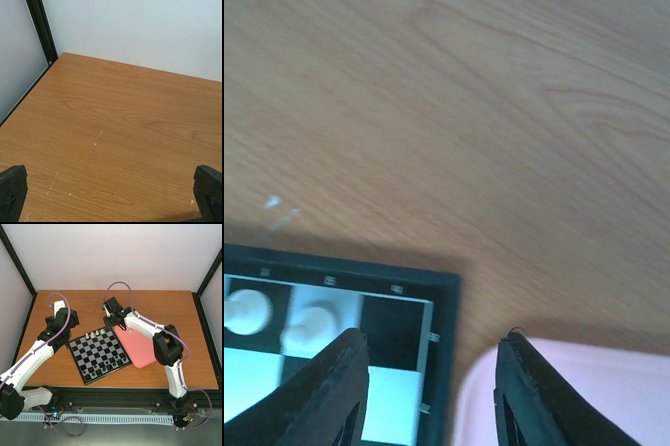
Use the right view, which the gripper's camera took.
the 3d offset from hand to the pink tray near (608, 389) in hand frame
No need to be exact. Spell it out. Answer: eighty-seven millimetres to the right; eighty-three millimetres down; fifty-seven millimetres forward
